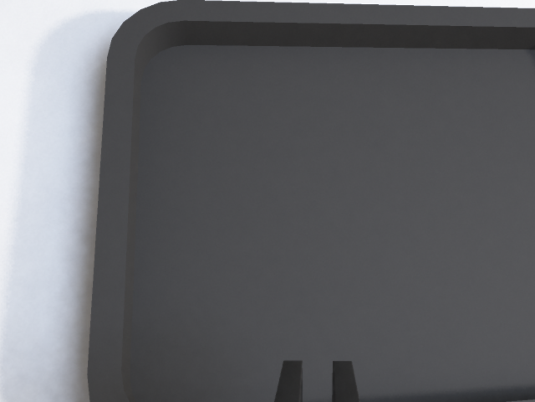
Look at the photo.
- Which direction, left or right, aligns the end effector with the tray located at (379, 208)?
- right
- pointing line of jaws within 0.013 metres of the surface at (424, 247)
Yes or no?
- no
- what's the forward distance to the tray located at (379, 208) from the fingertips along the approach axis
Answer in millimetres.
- 70 millimetres
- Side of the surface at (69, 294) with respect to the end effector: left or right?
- left
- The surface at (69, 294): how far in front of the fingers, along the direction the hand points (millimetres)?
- 50 millimetres
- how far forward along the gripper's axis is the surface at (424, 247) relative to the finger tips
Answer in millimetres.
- 65 millimetres
